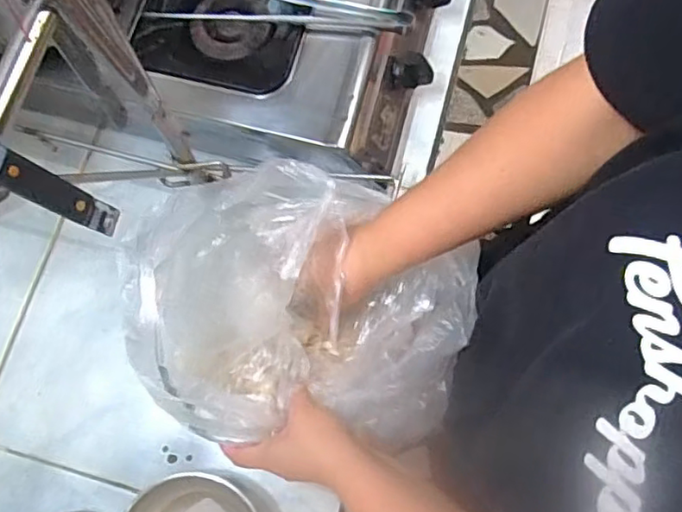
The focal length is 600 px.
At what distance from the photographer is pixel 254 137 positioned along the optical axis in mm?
632

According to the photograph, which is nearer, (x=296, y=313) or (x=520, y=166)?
(x=520, y=166)

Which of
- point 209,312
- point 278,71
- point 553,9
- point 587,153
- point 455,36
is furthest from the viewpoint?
point 553,9

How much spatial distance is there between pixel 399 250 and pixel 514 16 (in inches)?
55.31

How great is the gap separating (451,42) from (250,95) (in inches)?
11.25

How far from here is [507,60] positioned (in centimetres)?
160.3

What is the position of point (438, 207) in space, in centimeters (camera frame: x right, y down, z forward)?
(7.2, -3.6, 44.4)

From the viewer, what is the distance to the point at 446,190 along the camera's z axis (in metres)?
0.44

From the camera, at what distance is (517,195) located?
41.7cm

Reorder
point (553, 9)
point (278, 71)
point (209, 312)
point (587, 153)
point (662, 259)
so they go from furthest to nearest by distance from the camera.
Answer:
1. point (553, 9)
2. point (278, 71)
3. point (209, 312)
4. point (587, 153)
5. point (662, 259)

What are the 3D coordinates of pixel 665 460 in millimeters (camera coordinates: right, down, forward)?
(125, 79, 232)

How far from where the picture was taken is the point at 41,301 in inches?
26.20

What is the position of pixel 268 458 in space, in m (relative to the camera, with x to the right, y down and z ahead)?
(-0.065, 0.180, 0.528)

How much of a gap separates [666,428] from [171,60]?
564 mm

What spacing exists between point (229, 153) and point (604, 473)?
55.6cm

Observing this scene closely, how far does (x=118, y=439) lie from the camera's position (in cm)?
63.0

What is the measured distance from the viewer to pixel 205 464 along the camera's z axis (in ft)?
2.06

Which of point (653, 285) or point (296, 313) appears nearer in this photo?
point (653, 285)

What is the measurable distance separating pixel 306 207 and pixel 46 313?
1.120ft

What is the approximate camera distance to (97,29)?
1.095 feet

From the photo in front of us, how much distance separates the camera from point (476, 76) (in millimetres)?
1579

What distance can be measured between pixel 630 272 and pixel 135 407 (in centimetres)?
53.0

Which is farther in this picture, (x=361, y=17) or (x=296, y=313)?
(x=361, y=17)
